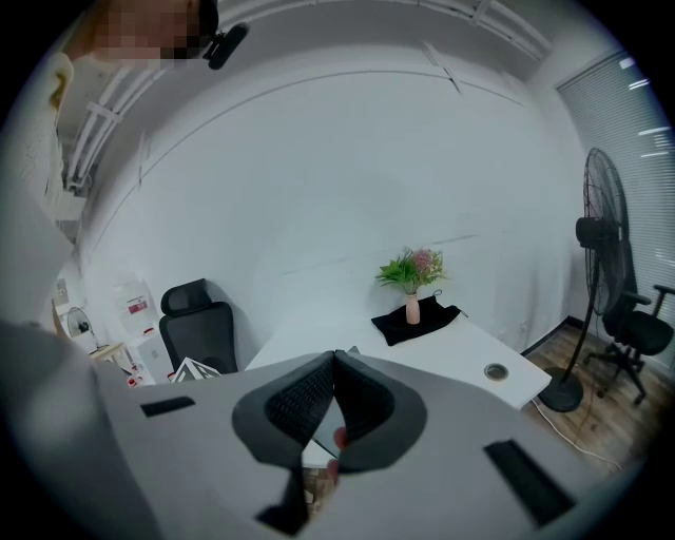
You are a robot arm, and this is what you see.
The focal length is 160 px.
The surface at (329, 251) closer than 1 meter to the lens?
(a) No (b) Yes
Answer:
b
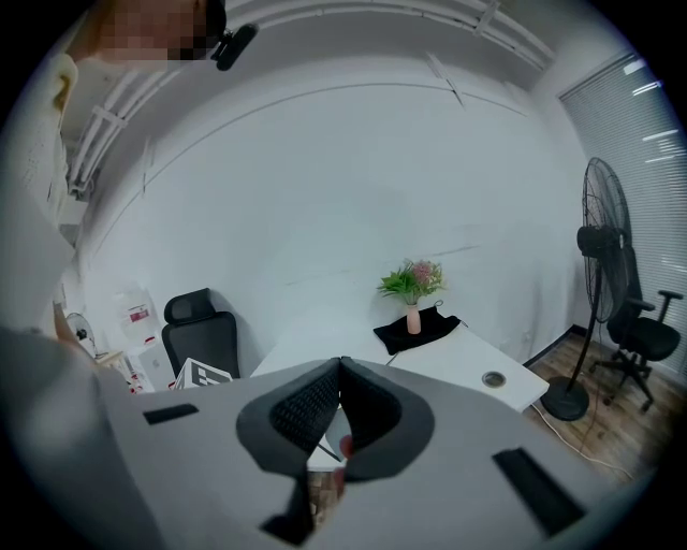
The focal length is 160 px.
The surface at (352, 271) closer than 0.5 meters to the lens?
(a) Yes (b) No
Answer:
b
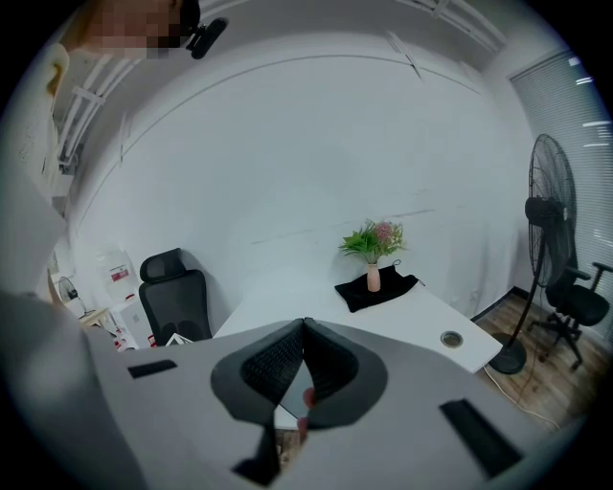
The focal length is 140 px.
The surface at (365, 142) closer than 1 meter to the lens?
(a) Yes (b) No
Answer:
a
